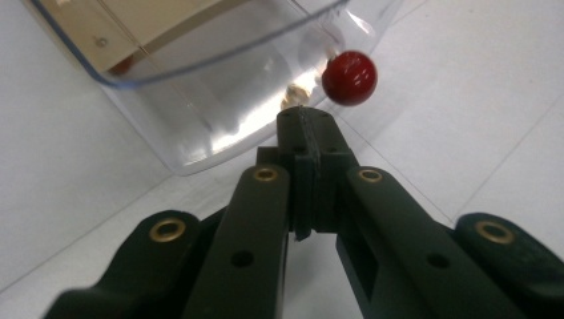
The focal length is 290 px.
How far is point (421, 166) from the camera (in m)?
0.134
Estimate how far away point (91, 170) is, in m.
0.124
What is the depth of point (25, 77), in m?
0.141
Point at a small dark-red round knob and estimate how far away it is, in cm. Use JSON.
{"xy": [349, 77], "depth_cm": 11.0}
